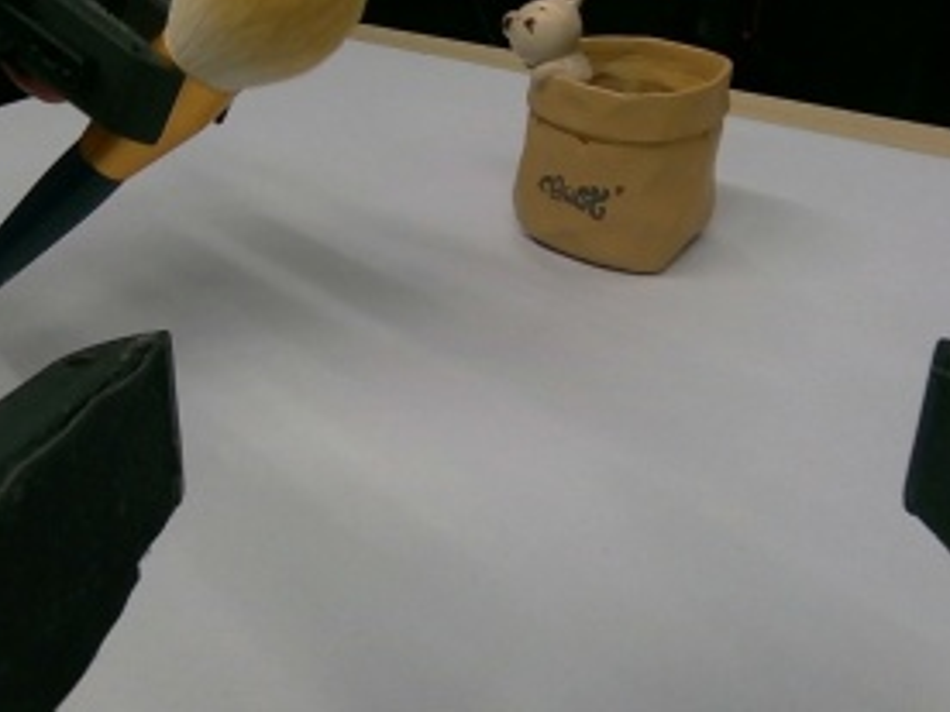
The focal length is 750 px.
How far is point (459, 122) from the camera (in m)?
0.46
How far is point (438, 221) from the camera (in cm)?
35.8
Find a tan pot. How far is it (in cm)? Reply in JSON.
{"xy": [621, 135], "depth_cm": 27.5}
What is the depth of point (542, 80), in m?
0.29
